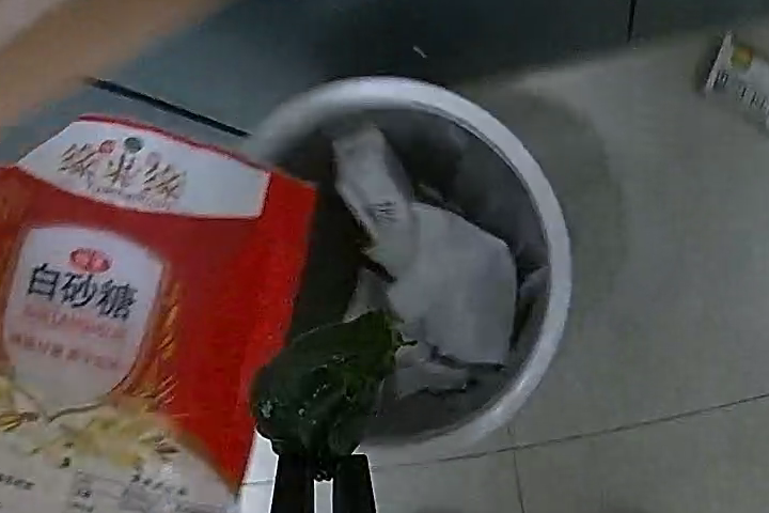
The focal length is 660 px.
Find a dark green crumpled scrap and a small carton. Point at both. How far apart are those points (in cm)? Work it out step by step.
Dark green crumpled scrap: at (327, 382), depth ≈ 11.8 cm
Small carton: at (754, 82), depth ≈ 51.4 cm
Difference in the image plane ≈ 47.1 cm
Depth difference = 51.4 − 11.8 = 39.6 cm
Straight-line distance = √(difference in the image plane² + depth difference²) = √(47.1² + 39.6²) = 61.5 cm
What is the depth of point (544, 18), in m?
0.456
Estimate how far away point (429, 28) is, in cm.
44.0
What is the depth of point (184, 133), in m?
0.554
